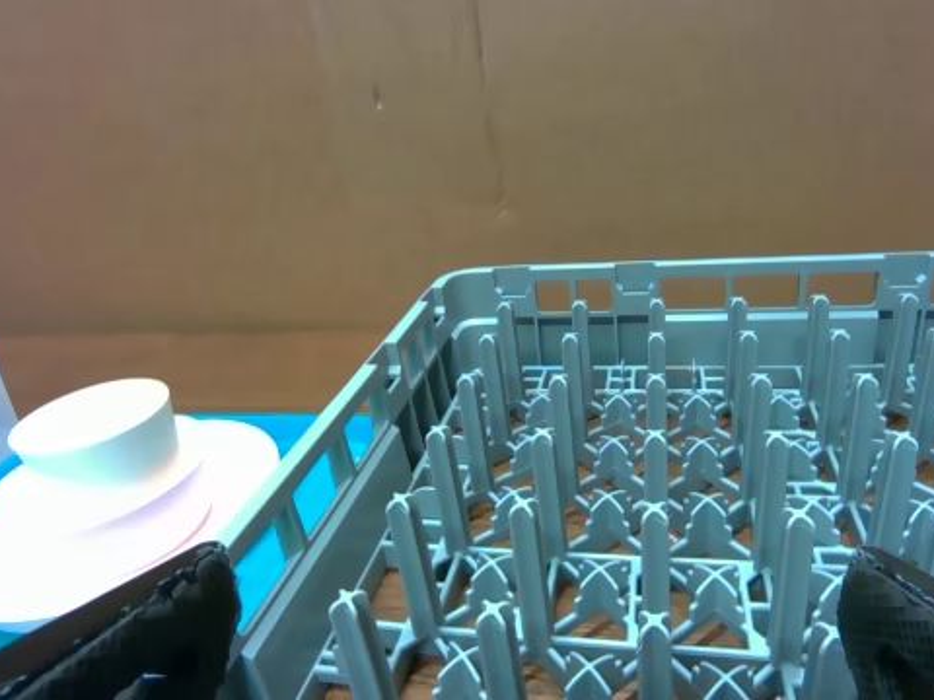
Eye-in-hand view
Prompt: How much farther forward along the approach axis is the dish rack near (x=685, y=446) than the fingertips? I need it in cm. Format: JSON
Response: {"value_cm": 27.9}

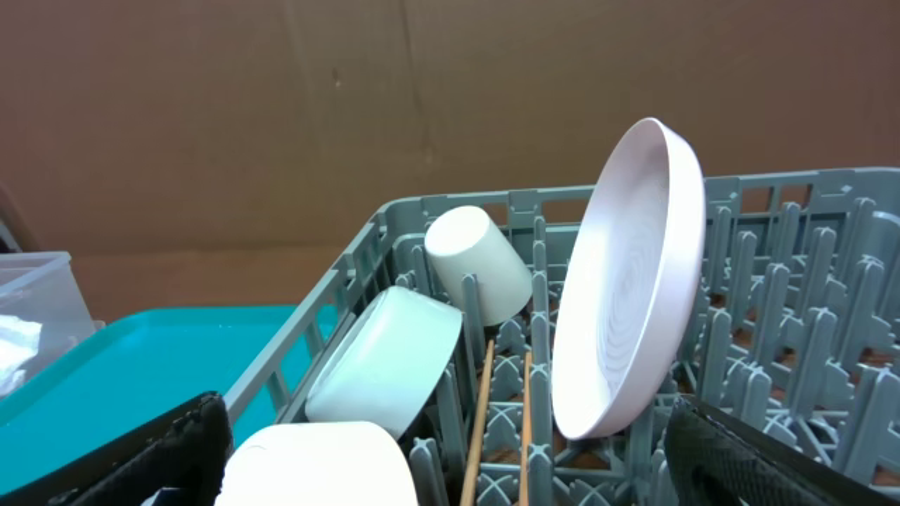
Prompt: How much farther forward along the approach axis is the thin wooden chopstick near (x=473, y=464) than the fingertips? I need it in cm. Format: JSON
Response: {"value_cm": 12.1}

